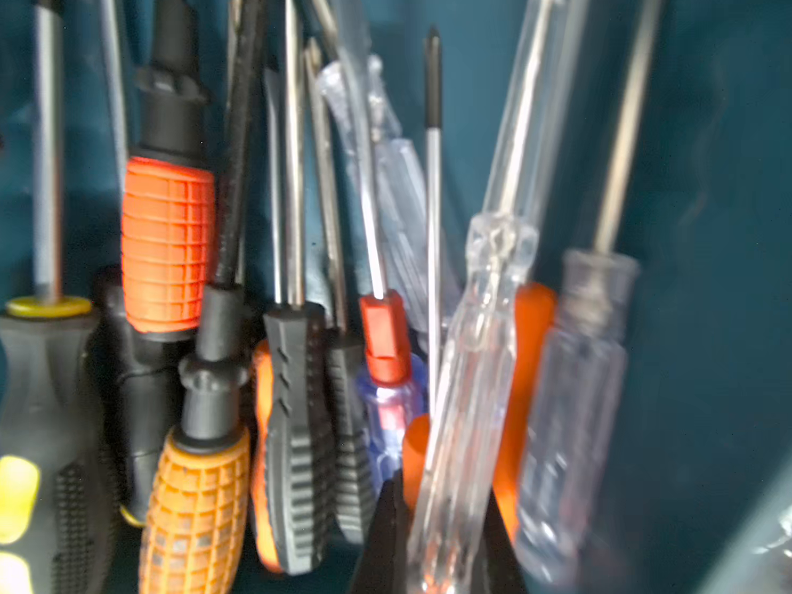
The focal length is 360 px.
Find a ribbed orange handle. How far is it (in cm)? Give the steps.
Location: (169, 192)
Edge pixels: (162, 333), (170, 164)
Apparent span = √((170 - 162)² + (333 - 164)²) = 169 px
Real span ≈ 4.0 cm
Distance = focal length × real span / apparent span = 360 × 4.0 / 169 = 8.5 cm
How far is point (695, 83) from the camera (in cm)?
6.7
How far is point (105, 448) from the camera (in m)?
0.10
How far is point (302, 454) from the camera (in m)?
0.10
